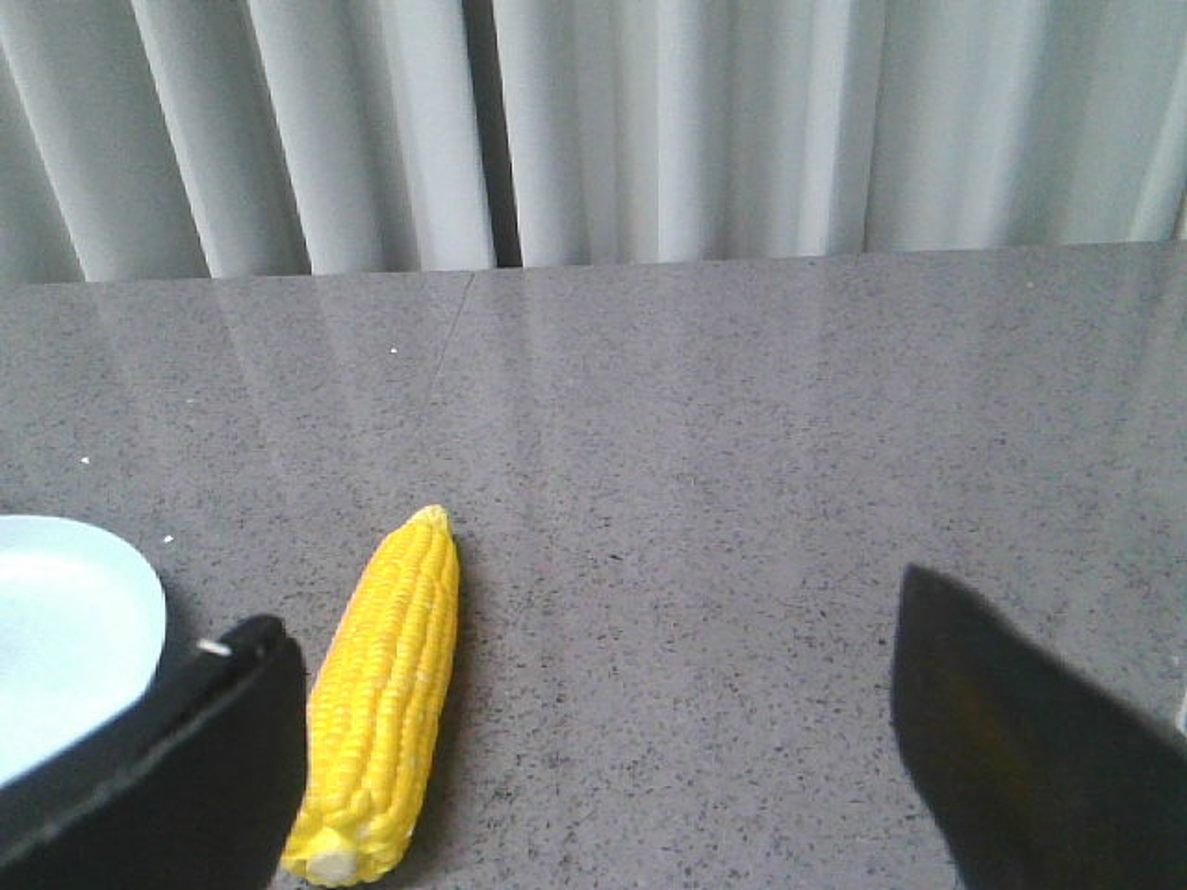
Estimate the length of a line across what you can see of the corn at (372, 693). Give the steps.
True size ≈ 4.5 cm
Edge pixels: (316, 682), (440, 708)
Size in pixels = √((440 − 316)² + (708 − 682)²) = 127 px
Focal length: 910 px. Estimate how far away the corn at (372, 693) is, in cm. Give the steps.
Depth = focal length × true size / size in pixels = 910 × 4.5 / 127 = 32.2 cm
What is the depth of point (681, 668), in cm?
38.0
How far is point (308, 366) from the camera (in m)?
0.626
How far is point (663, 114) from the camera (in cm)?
68.5
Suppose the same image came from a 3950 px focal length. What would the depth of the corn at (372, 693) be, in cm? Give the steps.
Depth = focal length × true size / size in pixels = 3950 × 4.5 / 127 = 140.0 cm
